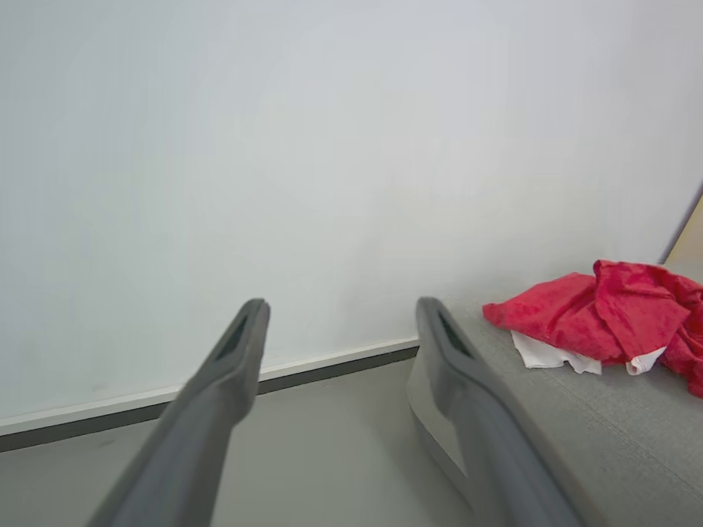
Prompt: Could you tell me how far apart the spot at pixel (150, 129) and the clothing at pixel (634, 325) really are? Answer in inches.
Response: 26.4 in

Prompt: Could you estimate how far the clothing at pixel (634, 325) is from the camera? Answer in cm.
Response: 45.1 cm

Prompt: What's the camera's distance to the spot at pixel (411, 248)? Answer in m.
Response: 0.815 m

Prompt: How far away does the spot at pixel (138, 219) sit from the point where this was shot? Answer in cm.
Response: 52.4 cm

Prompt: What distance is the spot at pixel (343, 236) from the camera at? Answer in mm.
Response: 715 mm

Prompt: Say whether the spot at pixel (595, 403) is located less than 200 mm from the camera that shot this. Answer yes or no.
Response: no

